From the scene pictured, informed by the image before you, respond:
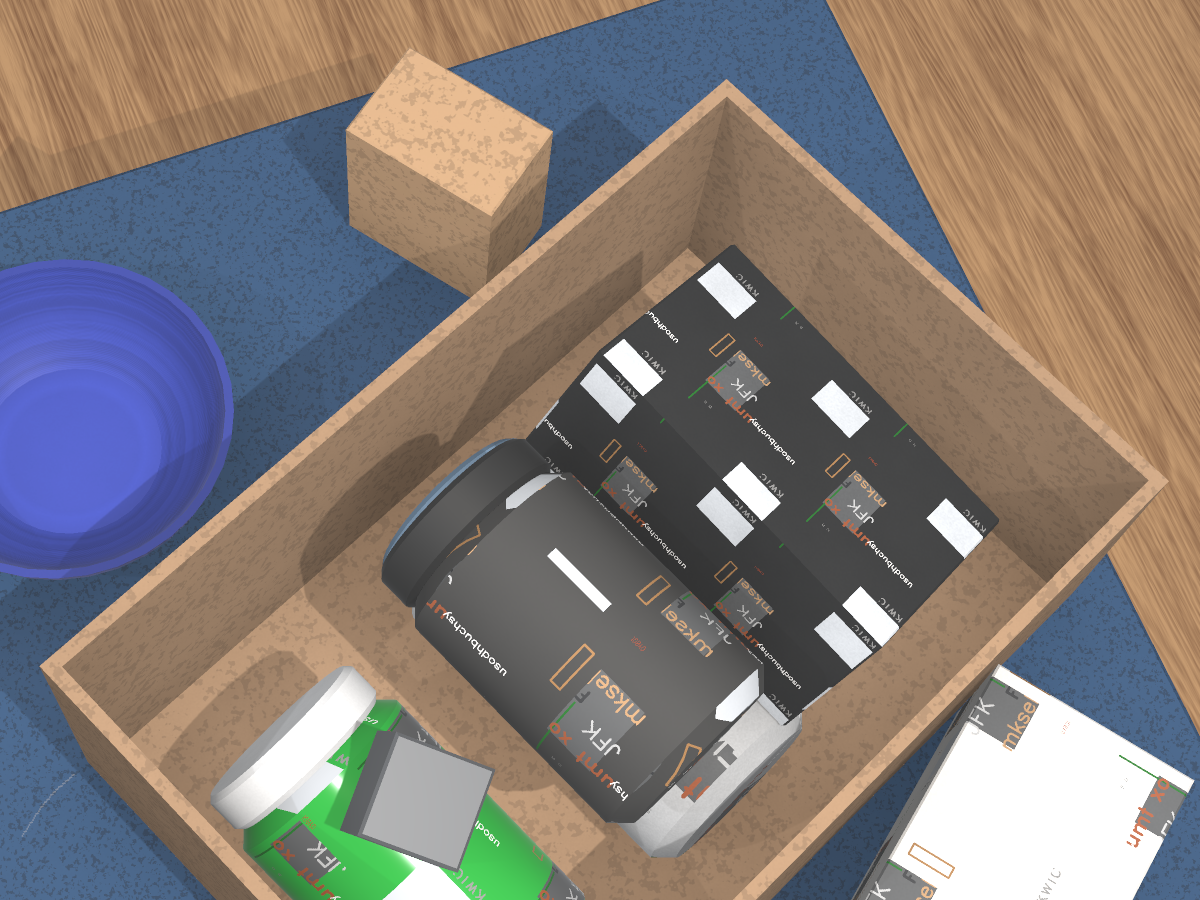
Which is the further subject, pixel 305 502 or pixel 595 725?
pixel 305 502

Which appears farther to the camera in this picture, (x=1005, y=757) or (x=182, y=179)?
(x=182, y=179)

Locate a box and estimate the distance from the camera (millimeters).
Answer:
(446, 173), 838 millimeters

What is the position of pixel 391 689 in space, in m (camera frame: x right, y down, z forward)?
(-0.074, 0.085, 0.845)

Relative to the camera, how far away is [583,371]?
2.460 feet

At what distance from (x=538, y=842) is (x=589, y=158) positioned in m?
0.271

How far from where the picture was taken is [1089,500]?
0.809m

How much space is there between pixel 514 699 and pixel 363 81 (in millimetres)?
1203

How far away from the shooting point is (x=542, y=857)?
0.773 m

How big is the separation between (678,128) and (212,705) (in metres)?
0.258

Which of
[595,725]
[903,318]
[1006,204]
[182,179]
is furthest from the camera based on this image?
[1006,204]

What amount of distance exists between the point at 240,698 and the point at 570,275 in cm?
18.9

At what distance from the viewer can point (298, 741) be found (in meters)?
0.740

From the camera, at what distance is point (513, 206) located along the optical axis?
0.856 meters

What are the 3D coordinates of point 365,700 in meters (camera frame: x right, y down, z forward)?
(-0.075, 0.080, 0.758)

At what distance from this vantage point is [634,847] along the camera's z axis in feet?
2.727

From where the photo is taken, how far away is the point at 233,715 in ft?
2.745

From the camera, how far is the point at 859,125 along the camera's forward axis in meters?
0.946
